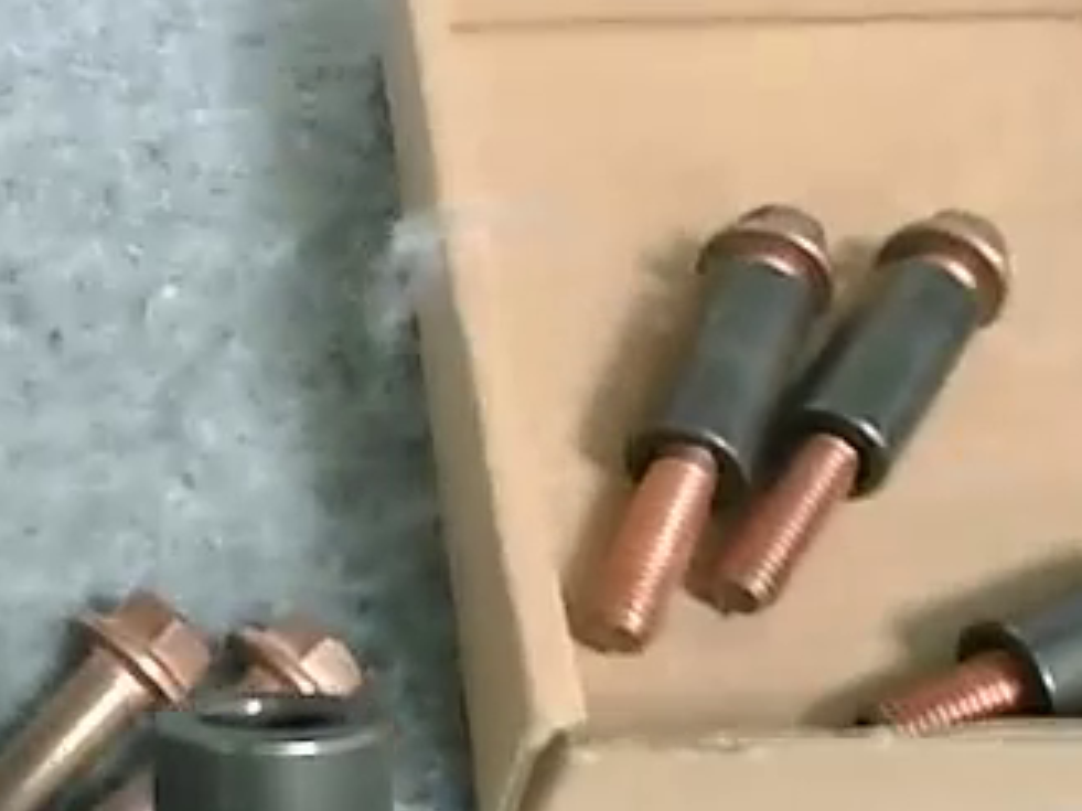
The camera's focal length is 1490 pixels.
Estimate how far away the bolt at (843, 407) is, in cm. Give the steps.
Physical size ≈ 1.6 cm
Edge pixels: (801, 382), (903, 443)
Apparent size = sqrt((903 - 801)^2 + (443 - 382)^2) = 119 px
Depth = focal length * physical size / apparent size = 1490 * 1.6 / 119 = 20.0 cm
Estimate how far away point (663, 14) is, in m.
0.26
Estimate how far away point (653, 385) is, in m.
0.22
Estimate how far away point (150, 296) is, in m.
0.22
